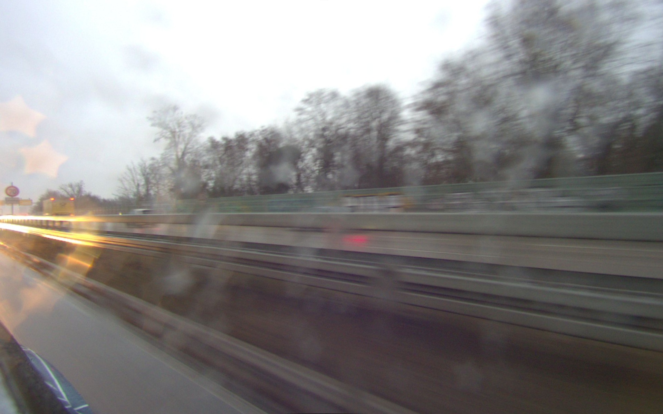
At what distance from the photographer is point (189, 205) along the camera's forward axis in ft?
128

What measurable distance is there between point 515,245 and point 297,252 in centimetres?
832

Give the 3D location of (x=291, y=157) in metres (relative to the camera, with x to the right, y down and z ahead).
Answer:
(-3.38, -4.63, 33.73)

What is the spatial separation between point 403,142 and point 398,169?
331 centimetres

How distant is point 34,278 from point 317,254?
6998mm

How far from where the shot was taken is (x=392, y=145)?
2365cm

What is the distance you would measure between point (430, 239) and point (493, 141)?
15154mm

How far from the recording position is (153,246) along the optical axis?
21.7 feet

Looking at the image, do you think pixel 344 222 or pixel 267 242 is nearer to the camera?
pixel 344 222

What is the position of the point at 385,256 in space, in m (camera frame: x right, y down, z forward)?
(1.61, 1.35, 9.44)

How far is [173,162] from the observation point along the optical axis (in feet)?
138

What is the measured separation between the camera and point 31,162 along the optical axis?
78.5 feet

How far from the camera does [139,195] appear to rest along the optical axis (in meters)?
57.6

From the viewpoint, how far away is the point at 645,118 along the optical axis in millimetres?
16601

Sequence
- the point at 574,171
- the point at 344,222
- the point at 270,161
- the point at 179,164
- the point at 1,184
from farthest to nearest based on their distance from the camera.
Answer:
the point at 179,164
the point at 270,161
the point at 1,184
the point at 574,171
the point at 344,222

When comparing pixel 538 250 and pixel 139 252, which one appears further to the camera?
pixel 139 252

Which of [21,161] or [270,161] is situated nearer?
[21,161]

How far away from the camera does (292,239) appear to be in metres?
4.29

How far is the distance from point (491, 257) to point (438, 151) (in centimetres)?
1892

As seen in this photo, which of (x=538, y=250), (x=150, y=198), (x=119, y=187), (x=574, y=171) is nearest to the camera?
(x=538, y=250)

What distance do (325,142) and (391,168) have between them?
16935 mm

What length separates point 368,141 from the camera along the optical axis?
26.2 m

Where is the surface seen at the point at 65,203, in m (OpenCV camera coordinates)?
(-37.22, -0.27, 49.19)
